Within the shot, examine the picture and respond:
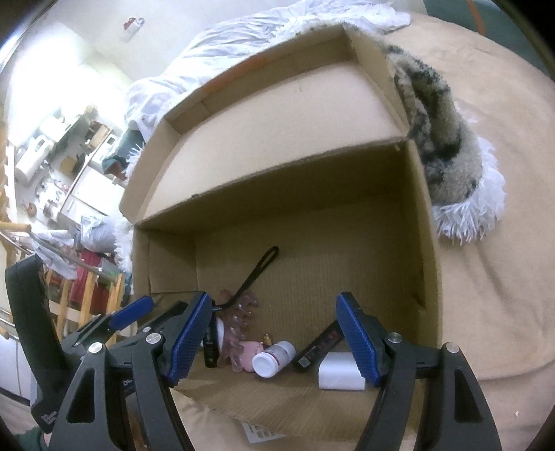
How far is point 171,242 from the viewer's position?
0.850 ft

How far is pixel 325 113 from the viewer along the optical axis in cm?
13.6

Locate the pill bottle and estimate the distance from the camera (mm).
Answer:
(274, 358), 169 mm

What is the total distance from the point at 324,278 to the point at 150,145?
0.29m

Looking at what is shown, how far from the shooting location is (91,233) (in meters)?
1.30

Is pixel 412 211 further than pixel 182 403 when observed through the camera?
No

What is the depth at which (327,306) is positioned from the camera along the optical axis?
0.20m

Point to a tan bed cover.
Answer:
(486,312)

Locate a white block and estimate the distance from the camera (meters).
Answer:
(342, 375), 0.140 meters

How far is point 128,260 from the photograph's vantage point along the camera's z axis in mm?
376

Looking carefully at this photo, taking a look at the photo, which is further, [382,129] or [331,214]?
[331,214]

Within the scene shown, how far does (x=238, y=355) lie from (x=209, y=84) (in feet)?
1.12

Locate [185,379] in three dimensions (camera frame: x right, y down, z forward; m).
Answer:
(-0.100, 0.164, 0.172)

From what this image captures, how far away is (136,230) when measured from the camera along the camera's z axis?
216 mm

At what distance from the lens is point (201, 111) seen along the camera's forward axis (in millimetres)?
265

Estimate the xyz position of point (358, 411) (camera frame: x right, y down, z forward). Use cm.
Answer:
(6.1, 13.6, 10.5)

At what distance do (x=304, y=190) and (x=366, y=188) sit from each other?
0.05m

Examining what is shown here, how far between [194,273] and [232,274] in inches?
2.71

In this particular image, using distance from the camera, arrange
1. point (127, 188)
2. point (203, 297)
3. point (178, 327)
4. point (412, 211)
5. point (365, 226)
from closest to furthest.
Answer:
point (178, 327)
point (203, 297)
point (412, 211)
point (365, 226)
point (127, 188)

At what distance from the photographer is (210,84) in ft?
0.77
